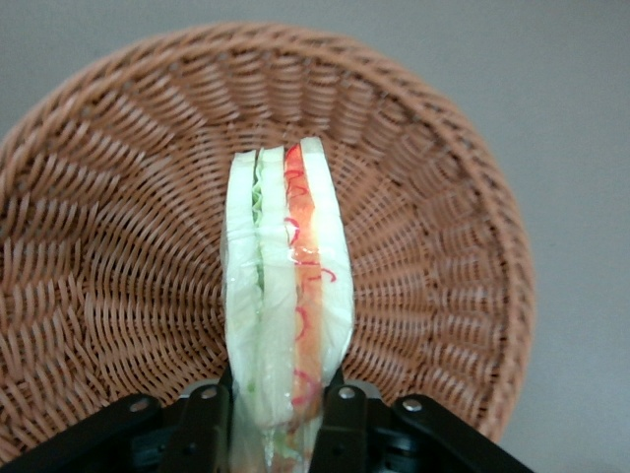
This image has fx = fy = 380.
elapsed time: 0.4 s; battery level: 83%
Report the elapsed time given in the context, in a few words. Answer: 0.4 s
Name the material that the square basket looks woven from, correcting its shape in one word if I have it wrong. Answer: Round
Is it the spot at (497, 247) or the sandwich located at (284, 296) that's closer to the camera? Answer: the sandwich located at (284, 296)
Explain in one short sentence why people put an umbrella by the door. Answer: They keep it there so it is easy to grab when it rains.
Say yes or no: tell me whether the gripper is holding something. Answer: Yes, the gripper is holding something between its fingers.
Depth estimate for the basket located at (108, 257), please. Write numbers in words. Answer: twenty-three centimetres
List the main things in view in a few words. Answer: Sandwich, wicker basket, black gripper, grey surface
